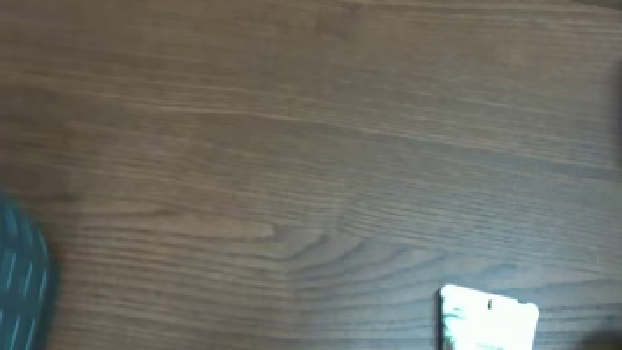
The range offset of point (132, 120) beyond point (308, 329) is 69 mm.
The Euclidean distance from point (97, 90) to point (332, 160) measures 196 mm.
The camera is separated from point (410, 132) by 467 mm.
In this image, the depth of point (137, 229) is roughly 449 mm.
